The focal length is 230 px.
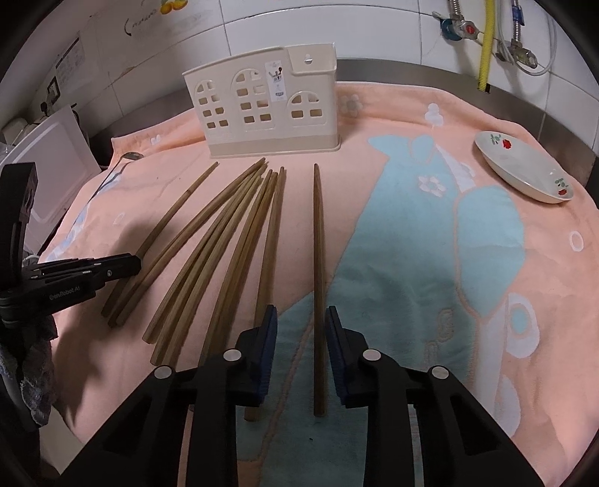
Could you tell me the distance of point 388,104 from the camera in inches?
11.69

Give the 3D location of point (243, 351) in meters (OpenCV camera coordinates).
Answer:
(-0.021, 0.037, 0.081)

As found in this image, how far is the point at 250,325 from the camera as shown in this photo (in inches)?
5.50

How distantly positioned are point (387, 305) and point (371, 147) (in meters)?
0.228

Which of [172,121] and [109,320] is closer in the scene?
[109,320]

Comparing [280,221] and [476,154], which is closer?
[280,221]

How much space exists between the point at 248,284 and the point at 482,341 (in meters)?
0.166

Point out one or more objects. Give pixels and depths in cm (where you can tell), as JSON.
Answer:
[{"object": "white board", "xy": [48, 165]}, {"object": "white flowered dish", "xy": [524, 169]}, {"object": "holder", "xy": [270, 112], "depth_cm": 24.0}]

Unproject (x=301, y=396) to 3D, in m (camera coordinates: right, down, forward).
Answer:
(0.002, 0.077, 0.109)

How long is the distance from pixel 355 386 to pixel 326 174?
8.56 inches

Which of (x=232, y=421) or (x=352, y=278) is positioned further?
(x=352, y=278)

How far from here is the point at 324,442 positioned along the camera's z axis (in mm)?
90

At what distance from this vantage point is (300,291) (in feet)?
0.499

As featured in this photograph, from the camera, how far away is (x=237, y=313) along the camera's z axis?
0.146 meters

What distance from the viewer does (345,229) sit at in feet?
0.598

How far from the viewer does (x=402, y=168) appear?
23.4 centimetres

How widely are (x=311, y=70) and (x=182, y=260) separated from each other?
0.276 meters

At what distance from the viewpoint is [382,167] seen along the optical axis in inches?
9.43
